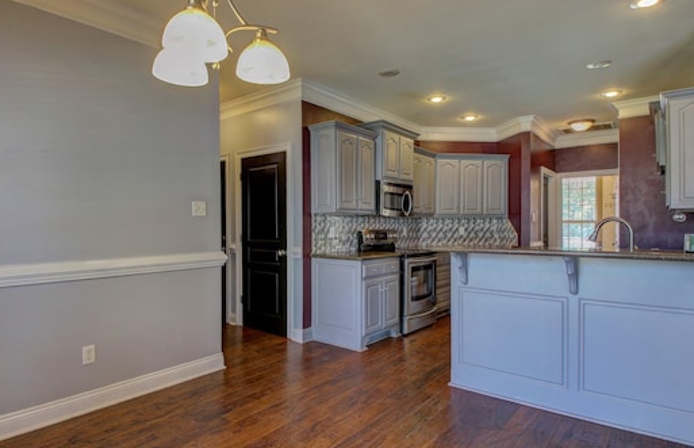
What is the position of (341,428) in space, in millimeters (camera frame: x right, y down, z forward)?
(-37, 1282, 2573)

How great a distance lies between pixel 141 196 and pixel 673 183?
4248 mm

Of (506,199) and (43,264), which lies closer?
(43,264)

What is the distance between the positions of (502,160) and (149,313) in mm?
5359

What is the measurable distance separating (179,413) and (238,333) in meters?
1.99

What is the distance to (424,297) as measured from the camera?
5.09 m

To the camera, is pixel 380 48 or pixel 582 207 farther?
pixel 582 207

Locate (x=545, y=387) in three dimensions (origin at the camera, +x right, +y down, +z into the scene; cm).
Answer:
(137, 113, 290)

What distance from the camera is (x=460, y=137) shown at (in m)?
6.75

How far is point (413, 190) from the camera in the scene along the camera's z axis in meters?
5.71

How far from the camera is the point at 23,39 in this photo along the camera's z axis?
2503 mm

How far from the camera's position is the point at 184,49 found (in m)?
1.61

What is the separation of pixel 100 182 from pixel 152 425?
166 centimetres

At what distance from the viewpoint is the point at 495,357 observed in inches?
122

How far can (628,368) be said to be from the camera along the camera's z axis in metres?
2.64

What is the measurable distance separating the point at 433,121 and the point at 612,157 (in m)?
3.04

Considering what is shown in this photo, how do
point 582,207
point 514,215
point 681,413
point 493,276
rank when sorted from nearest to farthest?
point 681,413 < point 493,276 < point 514,215 < point 582,207

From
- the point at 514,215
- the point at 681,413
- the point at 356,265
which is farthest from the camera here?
the point at 514,215

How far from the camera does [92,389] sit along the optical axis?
274cm

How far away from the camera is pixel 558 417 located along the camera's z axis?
278cm

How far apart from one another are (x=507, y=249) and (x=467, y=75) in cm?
218

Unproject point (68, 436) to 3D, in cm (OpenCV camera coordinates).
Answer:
(-168, 128, 240)

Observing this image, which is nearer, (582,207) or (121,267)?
(121,267)
